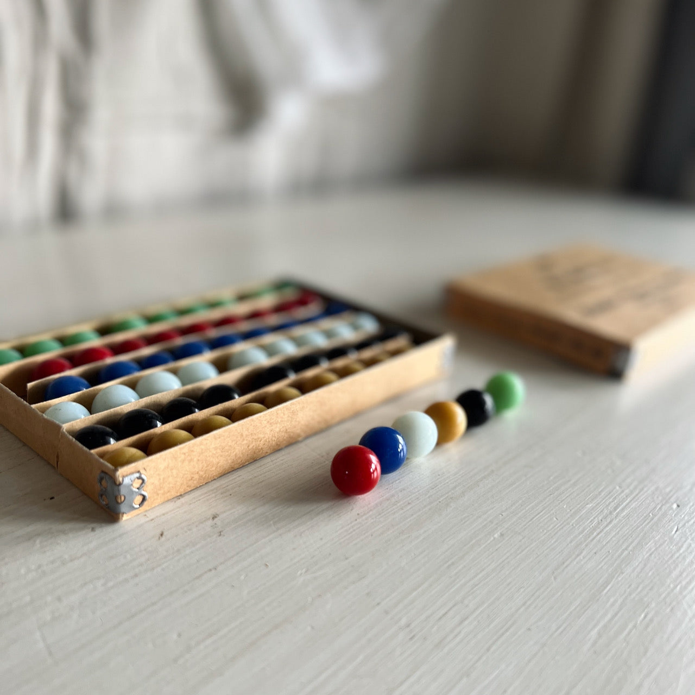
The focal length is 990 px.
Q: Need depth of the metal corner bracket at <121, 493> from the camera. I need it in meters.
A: 0.261 meters
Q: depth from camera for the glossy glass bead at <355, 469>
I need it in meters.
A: 0.280 meters
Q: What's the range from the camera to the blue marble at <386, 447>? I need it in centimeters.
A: 29.1 centimeters
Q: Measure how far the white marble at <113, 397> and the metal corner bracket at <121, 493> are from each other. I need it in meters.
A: 0.043 meters
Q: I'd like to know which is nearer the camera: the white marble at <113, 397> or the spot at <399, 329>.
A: The white marble at <113, 397>
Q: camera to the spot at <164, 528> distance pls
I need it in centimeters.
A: 26.5 centimeters
